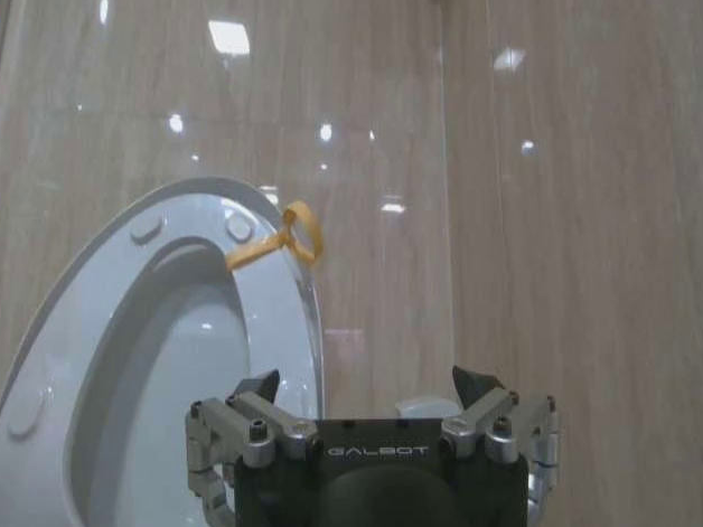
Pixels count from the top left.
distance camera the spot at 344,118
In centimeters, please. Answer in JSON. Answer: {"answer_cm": 89.9}
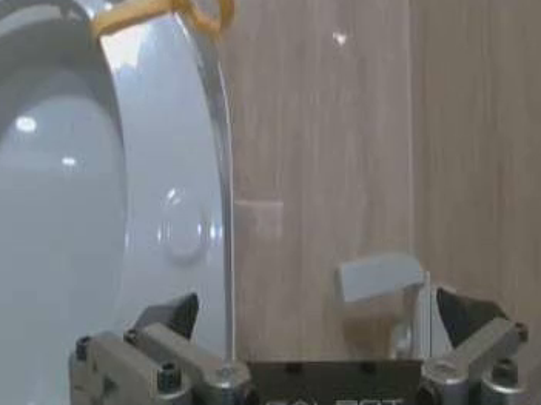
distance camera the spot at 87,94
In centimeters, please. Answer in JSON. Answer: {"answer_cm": 52.0}
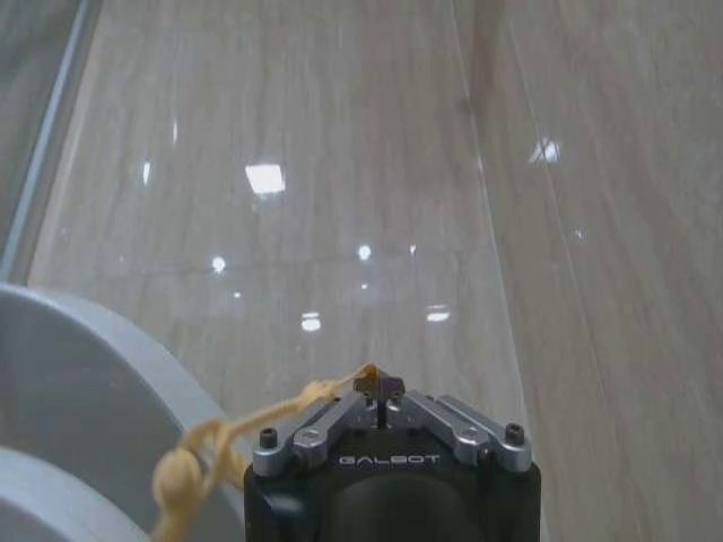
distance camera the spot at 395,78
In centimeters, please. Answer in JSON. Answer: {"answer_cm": 95.2}
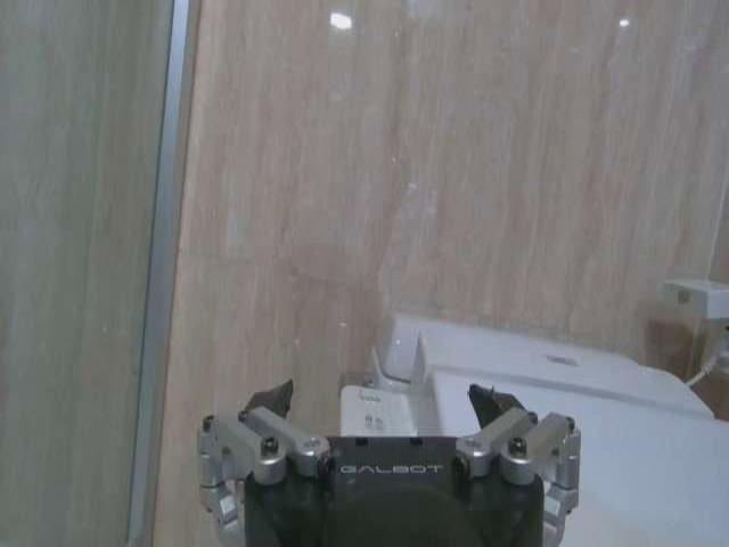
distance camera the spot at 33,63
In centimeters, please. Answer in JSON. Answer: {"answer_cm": 57.4}
